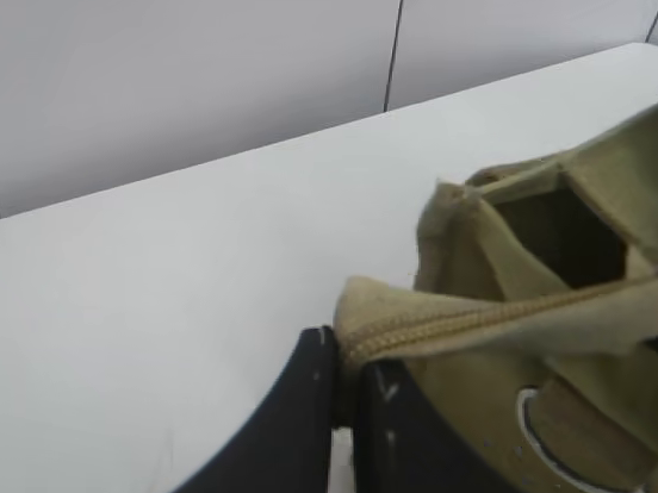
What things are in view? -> Olive-khaki fabric item, dark gripper fingers, white surface, grey background.
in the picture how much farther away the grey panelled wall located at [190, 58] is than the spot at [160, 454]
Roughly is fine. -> Just about 6 inches.
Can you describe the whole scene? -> A crumpled olive-khaki fabric item fills the right side of the view, with part of it close to the camera near dark gripper fingers at the bottom. Behind it is a plain white surface, and a grey background with a thin dark vertical line runs along the top.
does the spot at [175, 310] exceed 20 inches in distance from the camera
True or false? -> false
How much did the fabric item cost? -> The photo can't tell that.
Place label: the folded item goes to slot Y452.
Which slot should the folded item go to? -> Slot Y452.
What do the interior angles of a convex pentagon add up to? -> The interior angles of a convex pentagon add up to 540 degrees.
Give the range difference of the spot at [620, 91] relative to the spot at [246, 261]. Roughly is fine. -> That's about 9 inches.
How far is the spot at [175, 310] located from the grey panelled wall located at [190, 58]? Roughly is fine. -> They're about 8 inches apart.
